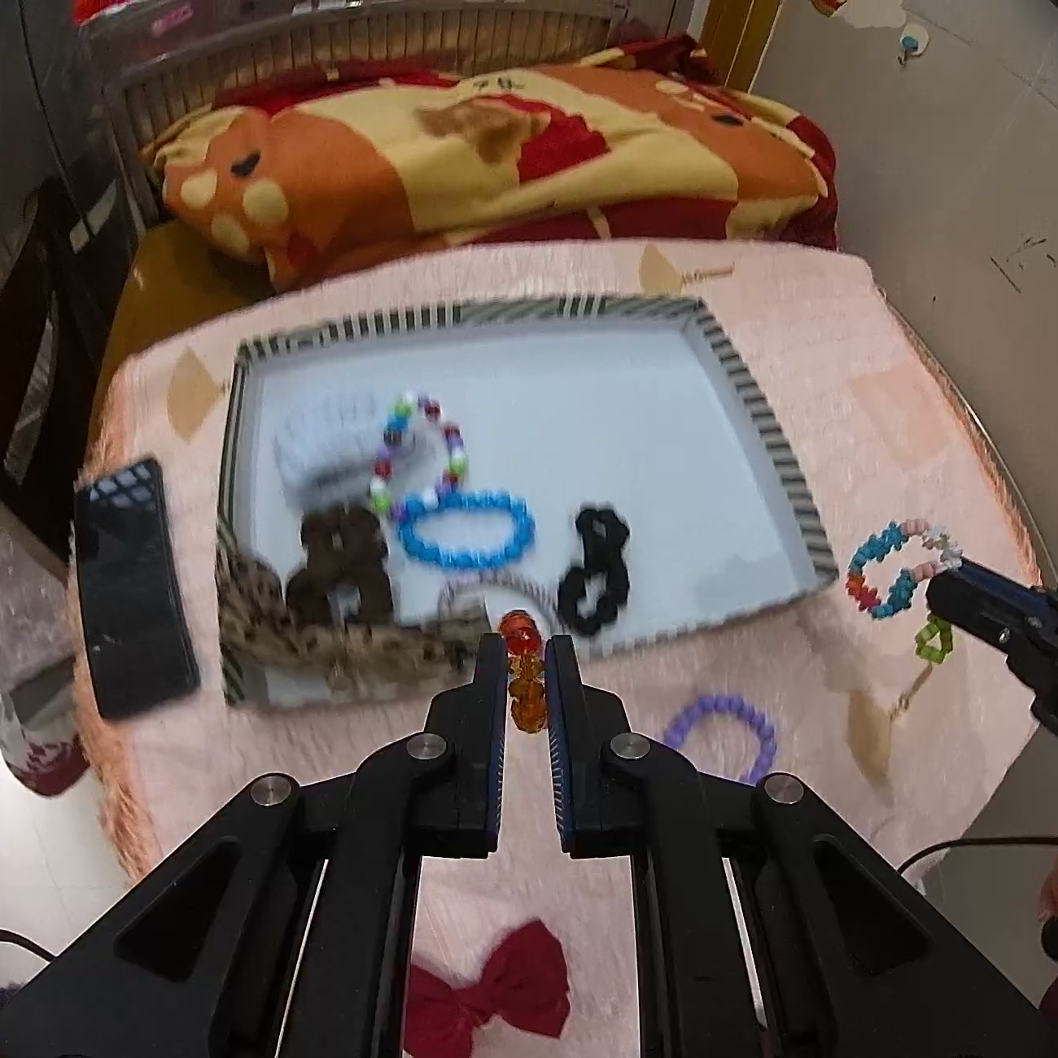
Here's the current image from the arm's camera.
Filling the blank in 'the leopard bow is to the ___ of the black scrunchie seen at (x=595, y=571)', which word makes it true, left or right?
Left.

Quick one: tapping the phone to move it nearer the black scrunchie seen at (x=595, y=571). right or left side, as seen in the image?
Left.

Laying a cloth over one half of the frame, left or right, which half leaves the leopard bow covered?
Left.

If the robot finishes with the brown scrunchie seen at (x=340, y=571) and moves on to the phone, is its sideways motion in the image to the left or right?
Left.

Suppose you trimmed away the left half of the picture. Would most of the striped tray seen at (x=755, y=424) remain?
Yes.

